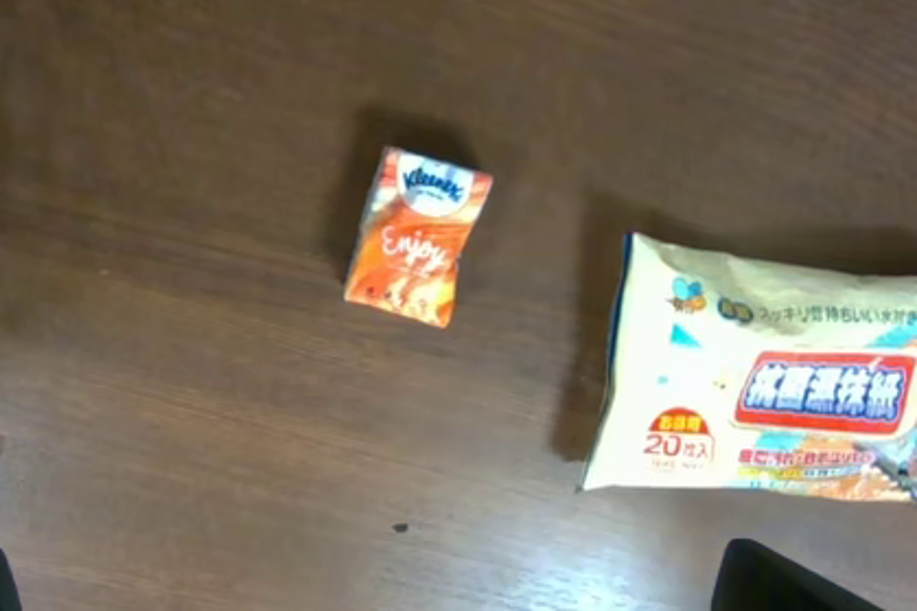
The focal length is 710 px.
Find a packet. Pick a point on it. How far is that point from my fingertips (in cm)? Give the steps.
Where the fingertips would meet: pixel (366, 583), depth ≈ 9.5 cm
Packet: pixel (804, 377), depth ≈ 34.9 cm
Ahead = object depth - fingertip depth = 34.9 - 9.5 = 25.4 cm
Right of the fingertips ≈ 21.4 cm
Down from the fingertips ≈ -1.1 cm
Straight-line distance = √(ahead² + right² + down²) = √(25.4² + 21.4² + (-1.1)²) = 33.2 cm
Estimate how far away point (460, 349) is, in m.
0.372
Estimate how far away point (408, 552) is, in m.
0.394
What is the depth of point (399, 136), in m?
0.348
